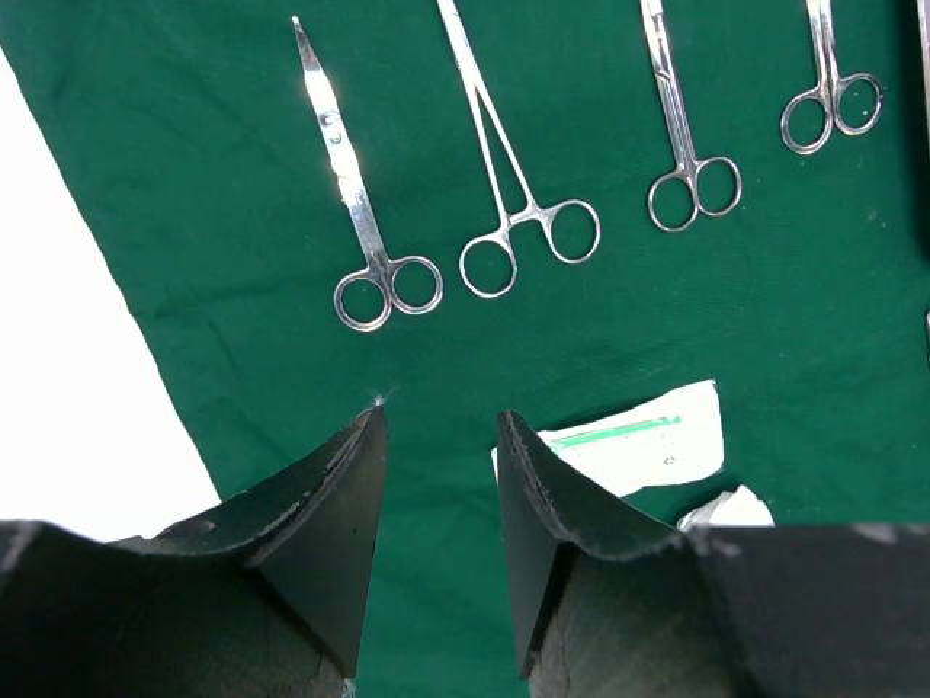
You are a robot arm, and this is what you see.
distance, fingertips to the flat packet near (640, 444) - 0.194 m
